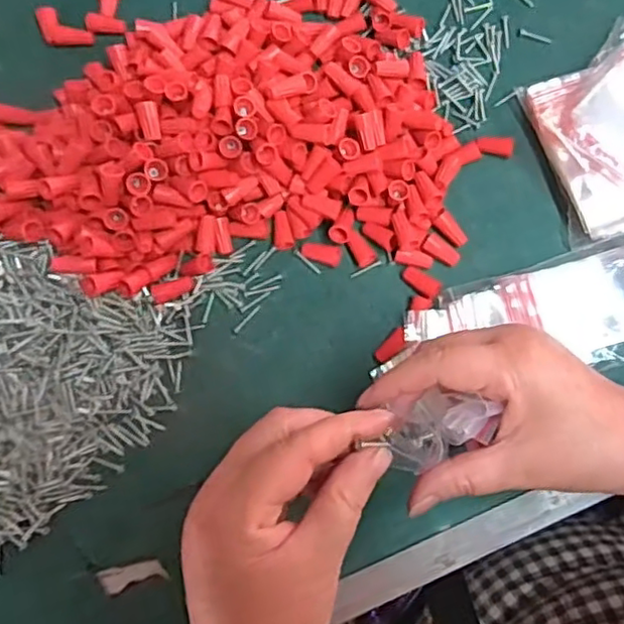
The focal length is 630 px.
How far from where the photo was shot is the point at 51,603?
397 millimetres

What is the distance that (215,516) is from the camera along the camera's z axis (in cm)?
25.8

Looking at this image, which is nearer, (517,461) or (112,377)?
(517,461)

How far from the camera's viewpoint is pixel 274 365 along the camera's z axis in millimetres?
386

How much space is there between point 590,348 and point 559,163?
0.107 meters

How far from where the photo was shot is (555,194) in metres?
0.354

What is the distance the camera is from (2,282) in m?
0.386

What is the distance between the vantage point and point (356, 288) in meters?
0.381

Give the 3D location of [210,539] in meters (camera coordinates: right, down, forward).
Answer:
(-0.035, 0.083, 0.257)

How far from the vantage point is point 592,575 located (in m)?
0.356

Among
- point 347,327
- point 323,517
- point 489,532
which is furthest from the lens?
point 347,327

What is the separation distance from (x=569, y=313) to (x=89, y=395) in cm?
27.4

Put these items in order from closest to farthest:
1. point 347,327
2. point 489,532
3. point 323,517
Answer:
point 323,517 < point 489,532 < point 347,327

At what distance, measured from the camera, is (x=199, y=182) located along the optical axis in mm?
374

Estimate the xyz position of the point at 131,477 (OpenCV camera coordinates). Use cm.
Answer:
(-9.7, 9.1, 39.7)

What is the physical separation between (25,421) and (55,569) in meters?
0.083

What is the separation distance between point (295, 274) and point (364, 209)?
0.186ft

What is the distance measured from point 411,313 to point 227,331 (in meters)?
0.109

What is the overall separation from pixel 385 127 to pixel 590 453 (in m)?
0.212

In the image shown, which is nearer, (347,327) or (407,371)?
(407,371)

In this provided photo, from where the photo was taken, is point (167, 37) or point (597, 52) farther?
point (167, 37)

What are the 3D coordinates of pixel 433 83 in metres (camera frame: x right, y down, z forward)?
(0.076, -0.142, 0.375)

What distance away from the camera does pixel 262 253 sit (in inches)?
15.44
